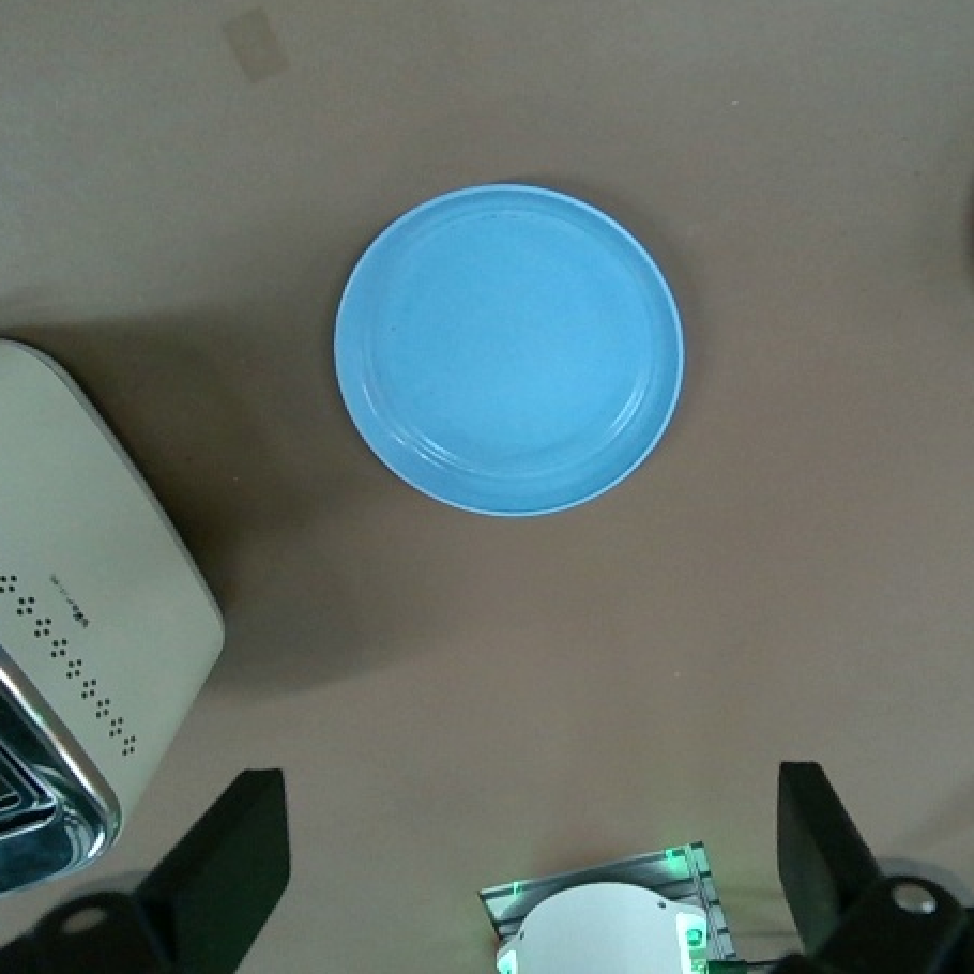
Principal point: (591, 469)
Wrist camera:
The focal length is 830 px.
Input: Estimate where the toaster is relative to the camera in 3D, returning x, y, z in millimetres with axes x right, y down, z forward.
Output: (-262, 70, 405)
